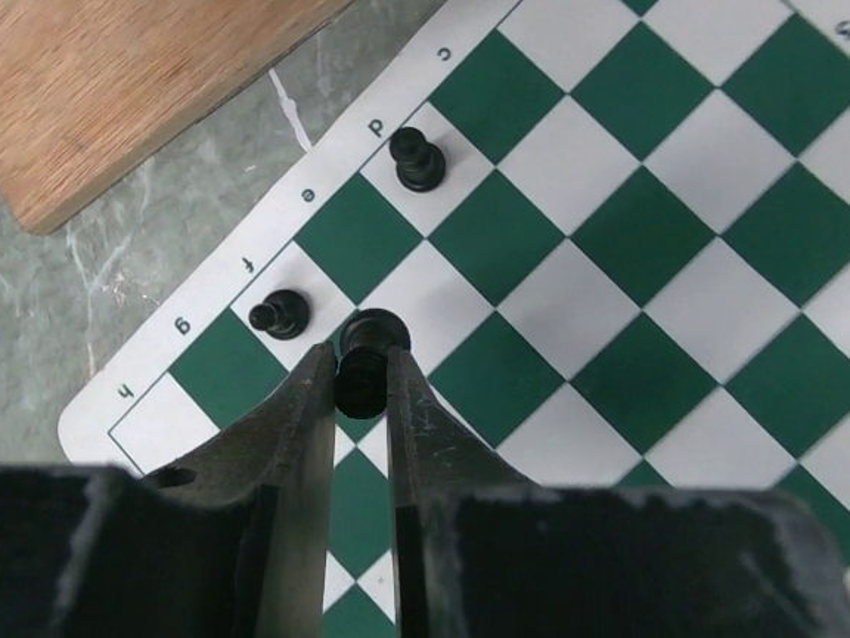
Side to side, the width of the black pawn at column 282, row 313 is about 1.8 centimetres.
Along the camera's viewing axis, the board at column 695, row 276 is 22.5 centimetres out.
